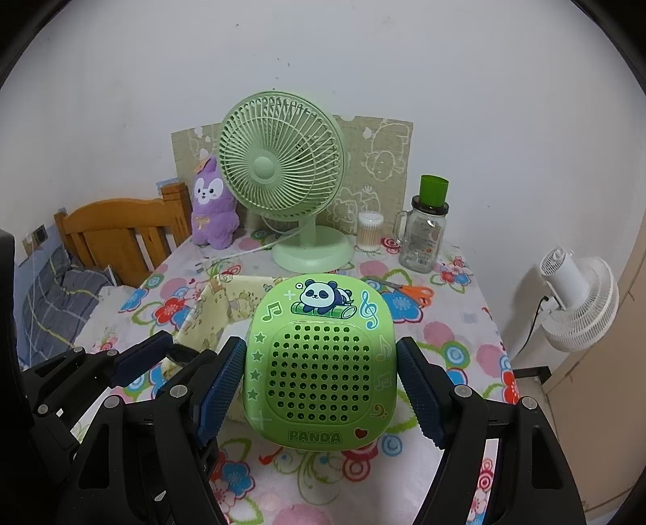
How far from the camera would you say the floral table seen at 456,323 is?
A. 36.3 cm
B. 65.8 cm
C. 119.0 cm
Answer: A.
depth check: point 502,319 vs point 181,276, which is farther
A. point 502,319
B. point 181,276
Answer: A.
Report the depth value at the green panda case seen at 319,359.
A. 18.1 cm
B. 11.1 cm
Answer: B.
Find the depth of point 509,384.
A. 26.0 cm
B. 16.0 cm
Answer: A.
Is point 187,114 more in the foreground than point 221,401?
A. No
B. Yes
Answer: A.
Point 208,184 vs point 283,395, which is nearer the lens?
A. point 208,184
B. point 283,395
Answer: B.
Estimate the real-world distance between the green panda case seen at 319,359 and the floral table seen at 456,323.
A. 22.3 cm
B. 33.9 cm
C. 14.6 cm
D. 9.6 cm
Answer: B.
